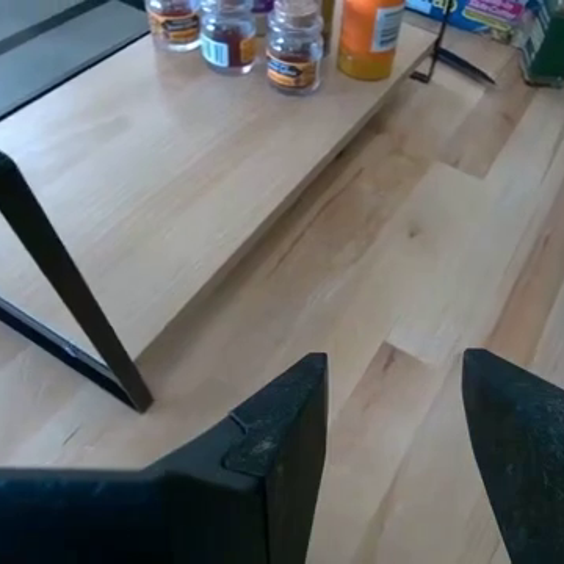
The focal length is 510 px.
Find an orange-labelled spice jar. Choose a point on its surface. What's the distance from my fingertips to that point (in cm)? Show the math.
Where the fingertips would meet: at (390, 375), depth ≈ 11.0 cm
Orange-labelled spice jar: at (373, 38), depth ≈ 38.0 cm
Ahead = object depth - fingertip depth = 38.0 - 11.0 = 27.0 cm
Right of the fingertips ≈ 1.3 cm
Down from the fingertips ≈ -20.6 cm
Total distance = √(ahead² + right² + down²) = √(27.0² + 1.3² + (-20.6)²) = 34.0 cm
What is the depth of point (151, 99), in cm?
36.6
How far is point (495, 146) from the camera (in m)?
0.45
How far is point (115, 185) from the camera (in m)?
0.31
